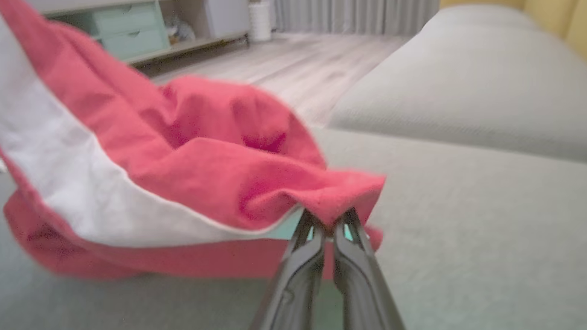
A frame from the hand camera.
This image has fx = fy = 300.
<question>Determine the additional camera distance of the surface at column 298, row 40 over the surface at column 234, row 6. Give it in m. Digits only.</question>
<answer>0.60</answer>
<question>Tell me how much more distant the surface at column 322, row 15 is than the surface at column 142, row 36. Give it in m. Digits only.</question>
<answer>1.54</answer>
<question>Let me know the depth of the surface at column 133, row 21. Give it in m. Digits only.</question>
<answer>2.05</answer>
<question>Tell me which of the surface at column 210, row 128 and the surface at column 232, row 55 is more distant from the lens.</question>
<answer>surface at column 232, row 55</answer>
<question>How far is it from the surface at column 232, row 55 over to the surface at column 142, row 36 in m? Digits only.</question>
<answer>0.83</answer>
